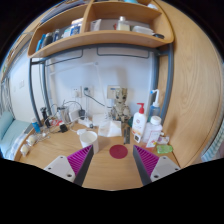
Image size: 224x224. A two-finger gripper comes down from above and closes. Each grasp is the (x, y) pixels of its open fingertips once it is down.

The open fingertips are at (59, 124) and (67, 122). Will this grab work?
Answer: No

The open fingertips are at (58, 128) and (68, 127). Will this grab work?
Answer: Yes

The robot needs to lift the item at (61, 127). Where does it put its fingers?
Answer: [[58, 129], [67, 126]]

